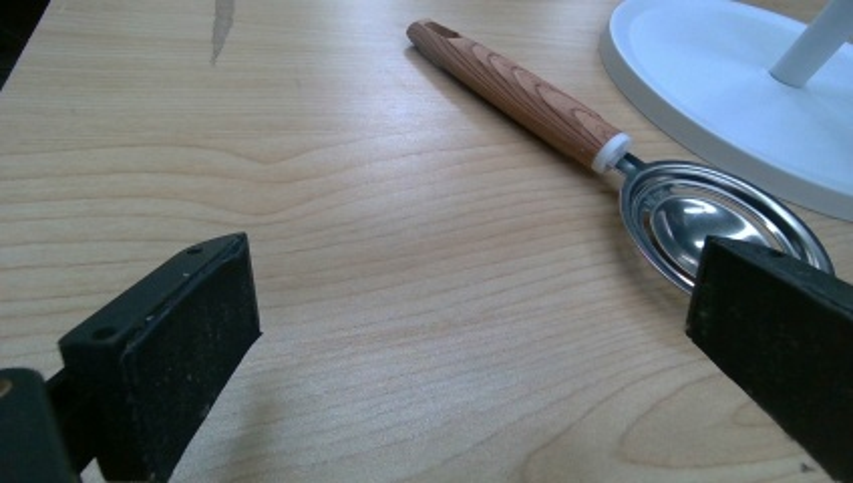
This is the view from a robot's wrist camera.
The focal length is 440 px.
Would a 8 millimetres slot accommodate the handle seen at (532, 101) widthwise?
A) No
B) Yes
A)
